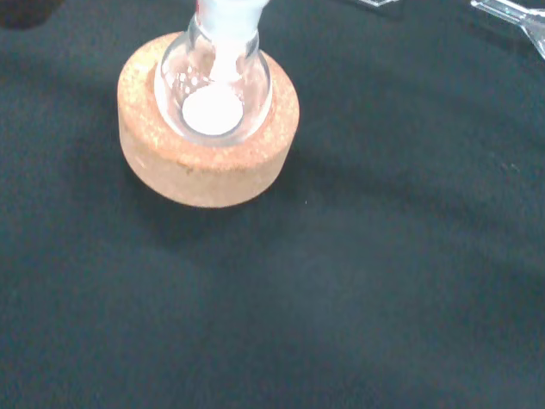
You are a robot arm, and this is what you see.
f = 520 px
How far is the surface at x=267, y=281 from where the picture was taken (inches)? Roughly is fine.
~9 inches.
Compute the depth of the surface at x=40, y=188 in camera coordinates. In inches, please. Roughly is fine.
~9 inches.
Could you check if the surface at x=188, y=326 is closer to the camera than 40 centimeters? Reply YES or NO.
YES.
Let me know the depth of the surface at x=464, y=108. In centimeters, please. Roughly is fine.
~31 centimeters.
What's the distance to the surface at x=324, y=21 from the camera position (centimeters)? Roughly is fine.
~32 centimeters.
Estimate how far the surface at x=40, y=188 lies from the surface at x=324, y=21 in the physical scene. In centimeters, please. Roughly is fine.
~19 centimeters.
